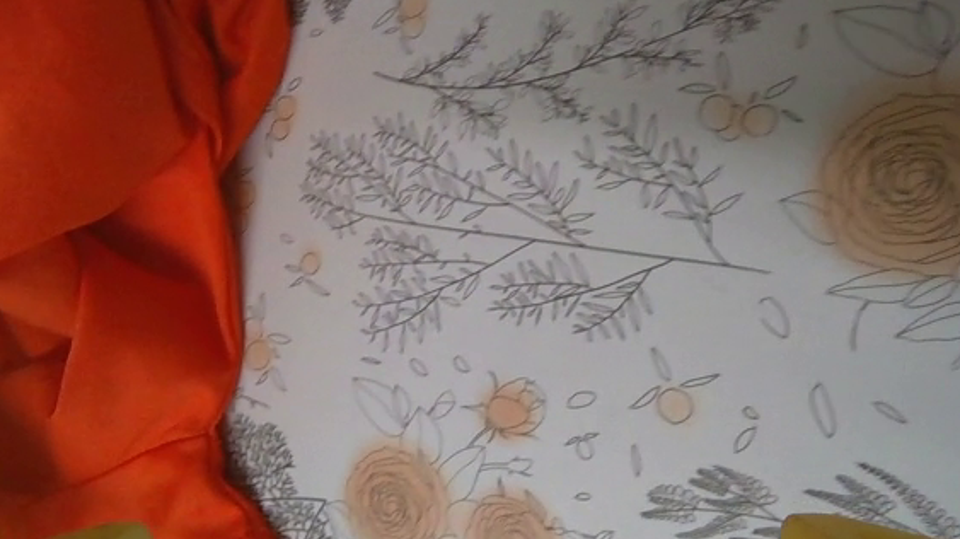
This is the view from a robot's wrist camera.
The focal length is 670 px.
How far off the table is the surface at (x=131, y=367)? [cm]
~3.5 centimetres.
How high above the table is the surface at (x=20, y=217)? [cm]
~7.8 centimetres.
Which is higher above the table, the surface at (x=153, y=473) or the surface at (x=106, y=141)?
The surface at (x=106, y=141).
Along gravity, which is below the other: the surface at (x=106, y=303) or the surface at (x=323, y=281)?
The surface at (x=323, y=281).
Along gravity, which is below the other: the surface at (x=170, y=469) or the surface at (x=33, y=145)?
The surface at (x=170, y=469).
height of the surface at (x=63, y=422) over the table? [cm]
~4.8 centimetres.
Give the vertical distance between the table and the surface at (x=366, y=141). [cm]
~0.0 centimetres.
